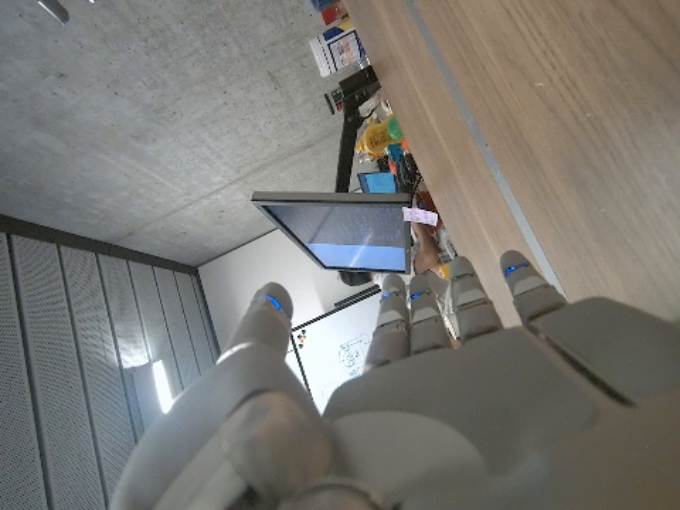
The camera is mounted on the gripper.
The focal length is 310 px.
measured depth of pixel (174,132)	1.4 m
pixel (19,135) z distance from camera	1.2 m
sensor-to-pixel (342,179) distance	1.0 m
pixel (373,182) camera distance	1.8 m
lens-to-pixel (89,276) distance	1.8 m
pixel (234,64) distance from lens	1.2 m
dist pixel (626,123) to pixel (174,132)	1.6 m
